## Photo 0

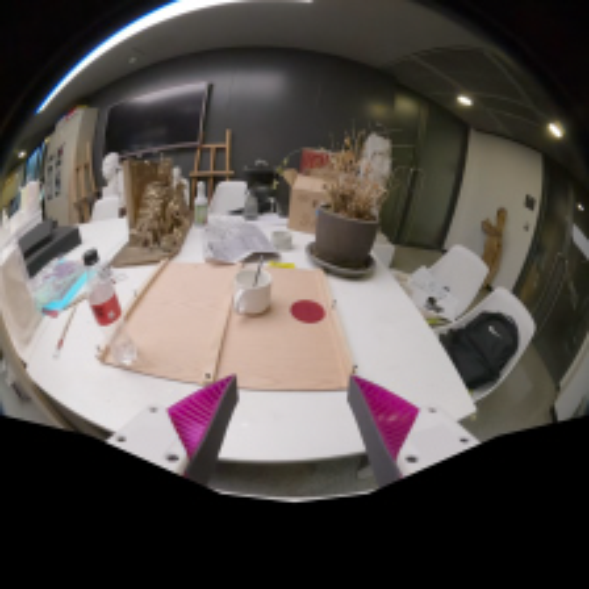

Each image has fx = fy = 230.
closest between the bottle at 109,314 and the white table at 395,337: the bottle
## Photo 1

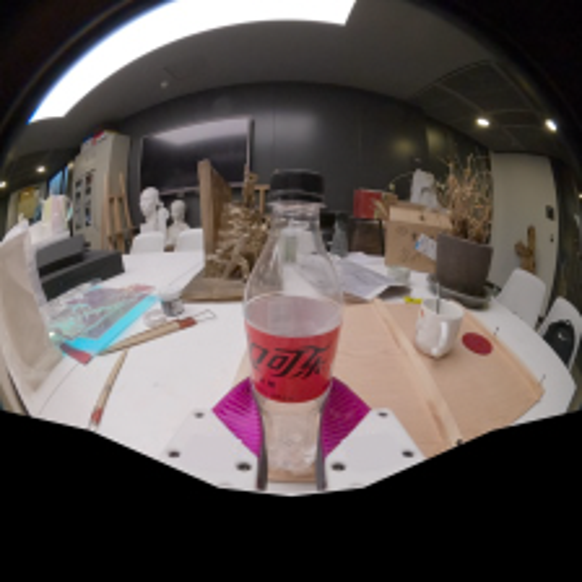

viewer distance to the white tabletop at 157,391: 26 cm
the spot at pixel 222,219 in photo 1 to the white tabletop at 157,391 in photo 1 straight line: 58 cm
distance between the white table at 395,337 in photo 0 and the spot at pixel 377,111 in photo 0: 292 cm
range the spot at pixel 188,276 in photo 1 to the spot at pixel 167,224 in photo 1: 205 cm
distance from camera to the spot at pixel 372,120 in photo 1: 206 cm
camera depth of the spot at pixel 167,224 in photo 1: 233 cm
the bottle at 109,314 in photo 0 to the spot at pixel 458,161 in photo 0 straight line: 442 cm
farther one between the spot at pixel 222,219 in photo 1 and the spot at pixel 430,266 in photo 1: the spot at pixel 430,266 in photo 1
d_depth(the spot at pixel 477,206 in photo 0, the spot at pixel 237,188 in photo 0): 86 cm
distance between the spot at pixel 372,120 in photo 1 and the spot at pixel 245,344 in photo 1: 294 cm
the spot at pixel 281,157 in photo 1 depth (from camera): 225 cm
